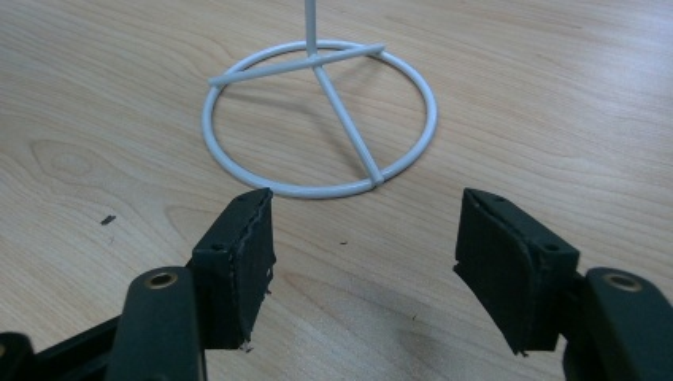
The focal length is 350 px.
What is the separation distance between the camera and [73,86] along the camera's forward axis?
0.721 ft

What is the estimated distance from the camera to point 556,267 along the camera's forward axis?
2.68 inches

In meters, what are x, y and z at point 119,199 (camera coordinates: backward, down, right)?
(-0.167, 0.004, -0.105)

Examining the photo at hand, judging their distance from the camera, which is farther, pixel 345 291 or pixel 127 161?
pixel 127 161

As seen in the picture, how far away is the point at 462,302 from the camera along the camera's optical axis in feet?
0.448

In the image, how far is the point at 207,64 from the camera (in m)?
0.235

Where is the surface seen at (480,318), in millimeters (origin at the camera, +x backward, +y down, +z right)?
(-133, 50, 56)

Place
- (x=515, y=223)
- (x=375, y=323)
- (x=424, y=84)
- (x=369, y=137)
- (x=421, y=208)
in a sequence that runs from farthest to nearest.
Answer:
1. (x=424, y=84)
2. (x=369, y=137)
3. (x=421, y=208)
4. (x=375, y=323)
5. (x=515, y=223)

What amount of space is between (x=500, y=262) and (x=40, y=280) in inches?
6.81

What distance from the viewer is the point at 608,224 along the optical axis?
15.9 centimetres

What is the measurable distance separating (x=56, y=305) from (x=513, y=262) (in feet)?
0.537

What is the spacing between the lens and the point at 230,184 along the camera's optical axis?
0.172 m

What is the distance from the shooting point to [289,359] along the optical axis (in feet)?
0.407

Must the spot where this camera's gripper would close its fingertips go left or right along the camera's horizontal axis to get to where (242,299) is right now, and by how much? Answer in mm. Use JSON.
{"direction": "left", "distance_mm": 28}

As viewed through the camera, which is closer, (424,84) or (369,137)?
(369,137)

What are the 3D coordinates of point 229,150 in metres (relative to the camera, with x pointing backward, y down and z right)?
(-0.186, -0.022, -0.058)

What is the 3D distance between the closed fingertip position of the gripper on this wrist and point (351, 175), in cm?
6.5

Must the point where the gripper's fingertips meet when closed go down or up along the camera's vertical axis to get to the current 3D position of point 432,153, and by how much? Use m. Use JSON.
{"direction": "up", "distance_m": 0.026}

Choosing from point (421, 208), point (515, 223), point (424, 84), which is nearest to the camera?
point (515, 223)

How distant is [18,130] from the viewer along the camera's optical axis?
19.5 cm

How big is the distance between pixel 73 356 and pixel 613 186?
0.716ft

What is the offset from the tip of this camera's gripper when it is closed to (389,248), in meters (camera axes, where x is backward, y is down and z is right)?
(-0.038, 0.019, 0.015)

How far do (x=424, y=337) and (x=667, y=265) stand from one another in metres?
0.112

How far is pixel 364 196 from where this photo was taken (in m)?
0.168

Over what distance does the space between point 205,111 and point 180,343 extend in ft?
0.560

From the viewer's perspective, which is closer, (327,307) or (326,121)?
(327,307)

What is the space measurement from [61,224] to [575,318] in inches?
7.72
